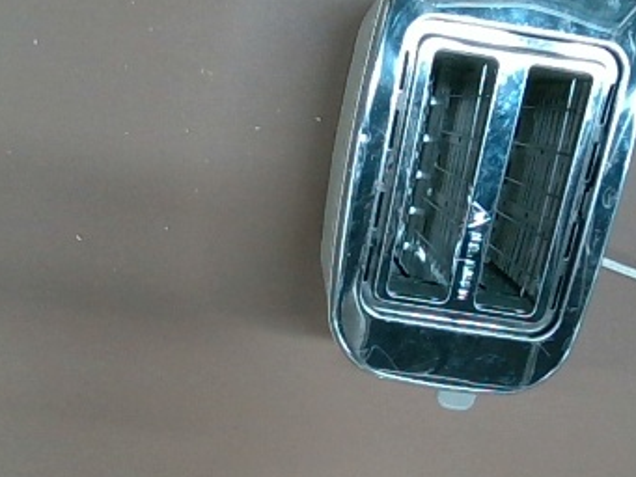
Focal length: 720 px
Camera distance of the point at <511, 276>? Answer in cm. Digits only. 47.6
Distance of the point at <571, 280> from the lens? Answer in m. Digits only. 0.426
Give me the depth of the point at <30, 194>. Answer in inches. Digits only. 22.9
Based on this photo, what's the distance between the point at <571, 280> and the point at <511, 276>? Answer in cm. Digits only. 5.5
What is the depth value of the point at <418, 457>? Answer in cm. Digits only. 63.8
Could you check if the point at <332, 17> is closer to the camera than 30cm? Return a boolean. false
